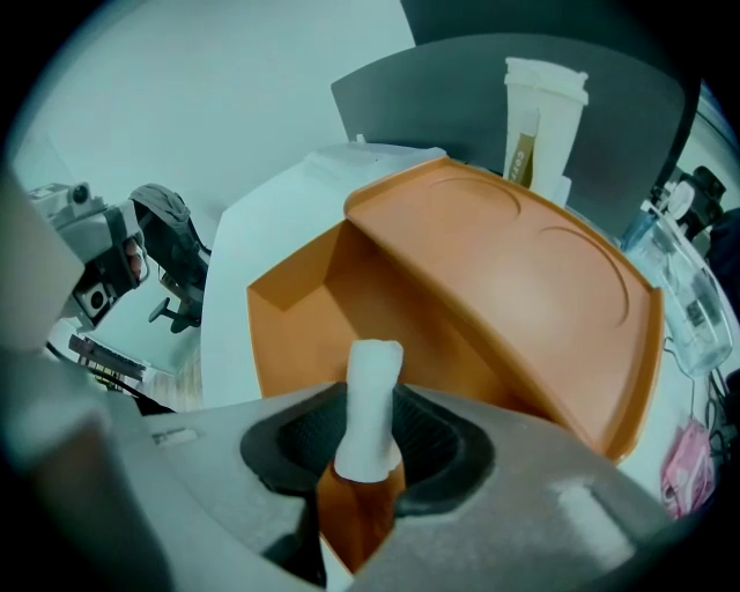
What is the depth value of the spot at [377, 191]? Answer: Approximately 148 mm.
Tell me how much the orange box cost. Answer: Can't tell from the photo
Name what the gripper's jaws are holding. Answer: A small white object
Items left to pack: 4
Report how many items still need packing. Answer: 4 items
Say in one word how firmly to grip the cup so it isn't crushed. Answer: Gently
